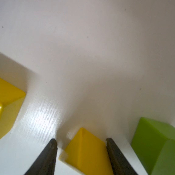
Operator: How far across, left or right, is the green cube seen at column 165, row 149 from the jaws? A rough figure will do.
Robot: Estimate: 60 mm right.
